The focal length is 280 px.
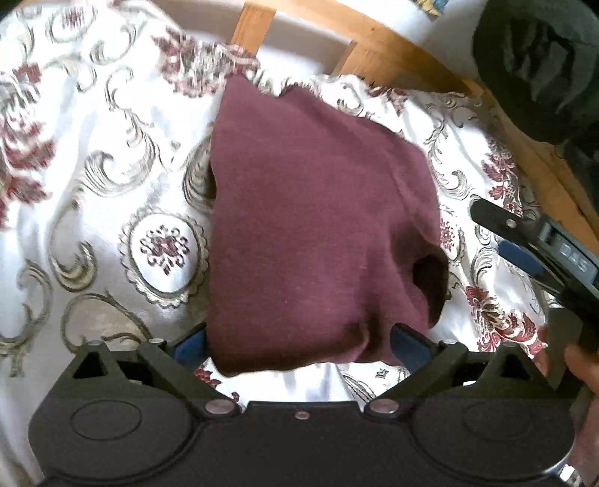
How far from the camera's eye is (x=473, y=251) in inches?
13.30

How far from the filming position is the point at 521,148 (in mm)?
439

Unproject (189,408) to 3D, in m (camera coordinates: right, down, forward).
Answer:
(-0.028, 0.037, 0.057)

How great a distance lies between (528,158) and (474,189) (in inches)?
10.30

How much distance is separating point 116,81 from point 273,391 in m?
0.339

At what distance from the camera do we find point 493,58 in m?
0.233

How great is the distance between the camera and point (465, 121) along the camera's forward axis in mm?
384

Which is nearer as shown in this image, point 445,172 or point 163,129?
point 163,129

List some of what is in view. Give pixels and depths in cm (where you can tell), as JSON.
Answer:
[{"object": "small maroon garment", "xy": [315, 232]}, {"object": "patterned bedspread", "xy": [94, 210], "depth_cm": 16.3}]

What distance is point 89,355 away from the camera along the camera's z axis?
7.1cm

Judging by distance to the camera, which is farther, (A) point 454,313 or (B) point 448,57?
(B) point 448,57

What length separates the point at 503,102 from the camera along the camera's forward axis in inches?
11.62

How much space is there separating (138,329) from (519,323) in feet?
1.382

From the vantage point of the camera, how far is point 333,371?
19.8cm

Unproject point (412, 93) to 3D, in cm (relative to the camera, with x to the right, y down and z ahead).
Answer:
(19.3, -28.9, 40.3)

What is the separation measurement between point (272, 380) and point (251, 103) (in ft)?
0.765

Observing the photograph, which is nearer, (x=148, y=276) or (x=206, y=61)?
(x=148, y=276)

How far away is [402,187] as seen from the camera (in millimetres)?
227
